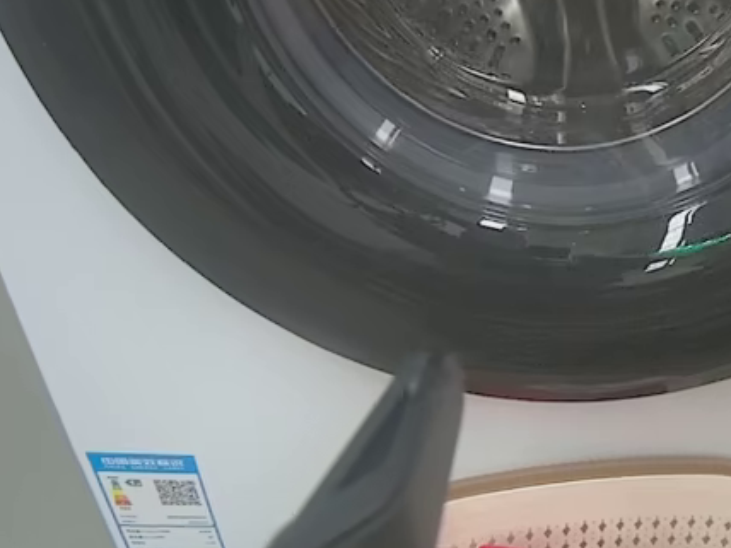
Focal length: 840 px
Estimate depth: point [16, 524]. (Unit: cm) approximately 72 centimeters
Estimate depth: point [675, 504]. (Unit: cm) approximately 51 centimeters
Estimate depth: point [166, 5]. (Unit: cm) approximately 39 centimeters
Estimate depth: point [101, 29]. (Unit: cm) approximately 38 centimeters
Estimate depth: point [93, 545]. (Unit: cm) approximately 69 centimeters
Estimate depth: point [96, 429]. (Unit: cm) approximately 57 centimeters
